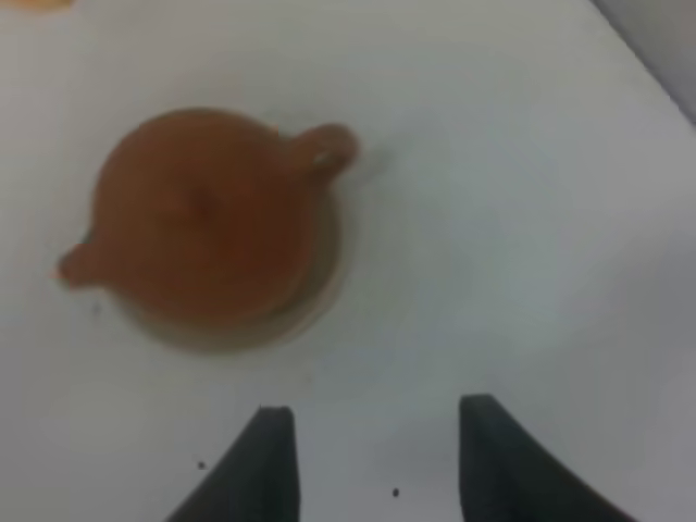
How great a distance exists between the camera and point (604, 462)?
0.30m

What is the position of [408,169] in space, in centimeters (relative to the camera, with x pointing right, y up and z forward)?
(2.7, 4.4, 31.2)

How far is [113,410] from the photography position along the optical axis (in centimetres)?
29.5

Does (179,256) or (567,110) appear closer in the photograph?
(179,256)

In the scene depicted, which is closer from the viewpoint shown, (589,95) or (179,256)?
(179,256)

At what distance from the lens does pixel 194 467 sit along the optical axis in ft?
0.96

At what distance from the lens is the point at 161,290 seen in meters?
0.24

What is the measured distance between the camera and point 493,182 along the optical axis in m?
0.31

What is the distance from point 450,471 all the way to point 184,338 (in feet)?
0.43

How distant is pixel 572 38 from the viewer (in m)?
0.33

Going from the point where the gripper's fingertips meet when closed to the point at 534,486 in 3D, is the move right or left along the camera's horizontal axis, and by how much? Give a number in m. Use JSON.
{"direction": "right", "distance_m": 0.021}

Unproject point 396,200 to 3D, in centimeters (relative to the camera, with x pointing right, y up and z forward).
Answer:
(2.2, 2.9, 31.0)

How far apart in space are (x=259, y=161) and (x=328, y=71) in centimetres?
9.8

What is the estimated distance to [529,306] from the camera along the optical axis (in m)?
0.30

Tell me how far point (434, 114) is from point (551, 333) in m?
0.12

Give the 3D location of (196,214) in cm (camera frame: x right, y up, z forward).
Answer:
(-5.5, 1.7, 23.5)

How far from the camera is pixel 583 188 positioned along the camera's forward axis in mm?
313

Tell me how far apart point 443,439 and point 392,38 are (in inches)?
7.52

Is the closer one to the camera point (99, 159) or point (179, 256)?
point (179, 256)

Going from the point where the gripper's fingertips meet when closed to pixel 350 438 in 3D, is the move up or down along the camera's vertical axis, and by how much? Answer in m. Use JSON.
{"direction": "down", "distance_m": 0.048}

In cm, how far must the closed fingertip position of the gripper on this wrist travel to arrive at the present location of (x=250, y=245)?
13.3

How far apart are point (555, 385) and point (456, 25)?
0.18m

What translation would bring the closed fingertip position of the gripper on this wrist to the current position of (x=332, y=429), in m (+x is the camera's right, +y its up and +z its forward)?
(-0.011, -0.044, 0.174)

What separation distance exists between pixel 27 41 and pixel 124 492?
0.22m

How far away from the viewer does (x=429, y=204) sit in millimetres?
310
